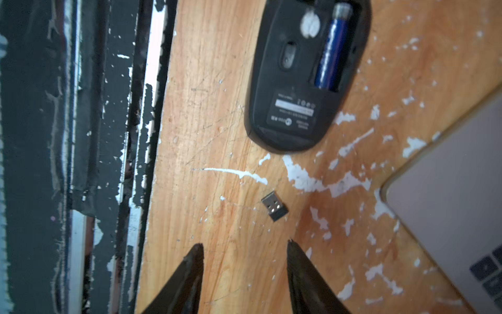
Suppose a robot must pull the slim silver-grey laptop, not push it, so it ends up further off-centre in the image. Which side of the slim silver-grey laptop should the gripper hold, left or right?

right

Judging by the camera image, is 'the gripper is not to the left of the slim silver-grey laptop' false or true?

false

